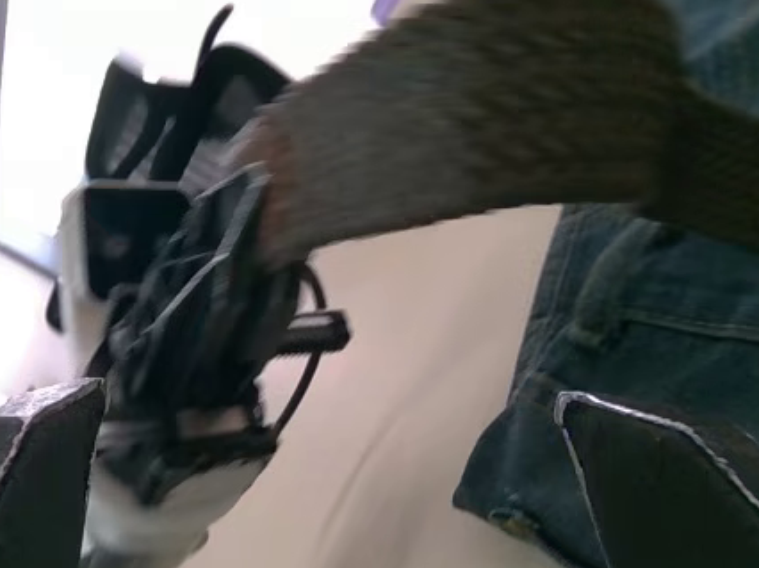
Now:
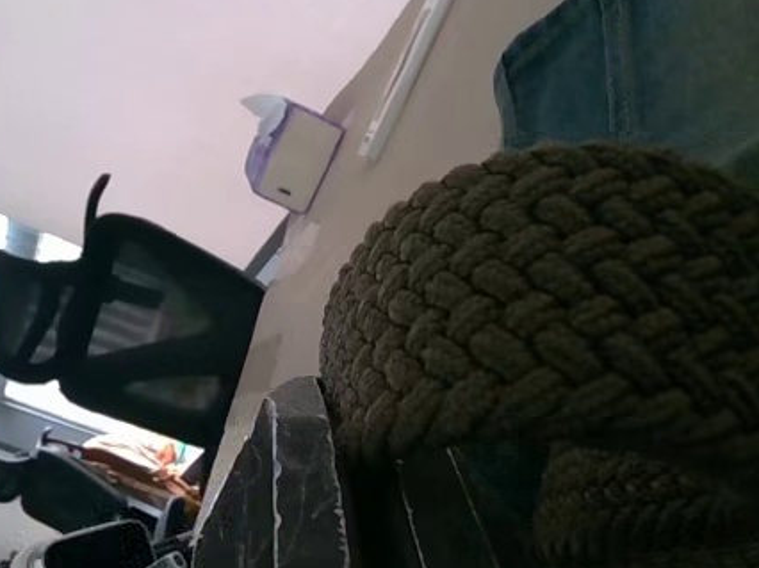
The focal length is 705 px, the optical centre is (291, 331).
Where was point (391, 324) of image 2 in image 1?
on the gripper
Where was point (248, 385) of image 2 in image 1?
hidden
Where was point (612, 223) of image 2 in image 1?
on the gripper
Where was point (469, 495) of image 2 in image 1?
on the gripper
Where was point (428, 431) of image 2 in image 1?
on the gripper
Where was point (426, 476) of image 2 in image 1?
on the gripper
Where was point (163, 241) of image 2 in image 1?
[270, 85]
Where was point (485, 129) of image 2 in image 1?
out of view
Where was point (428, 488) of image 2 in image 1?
on the gripper
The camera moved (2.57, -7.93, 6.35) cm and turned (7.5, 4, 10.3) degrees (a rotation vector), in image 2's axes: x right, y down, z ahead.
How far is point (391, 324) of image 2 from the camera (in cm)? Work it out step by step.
Same point in image 1: it moves with the camera, so can't triangulate
Estimated depth ≈ 7.0 cm
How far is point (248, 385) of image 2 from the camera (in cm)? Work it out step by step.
Same point in image 1: hidden, so can't triangulate
Estimated depth ≈ 71.3 cm
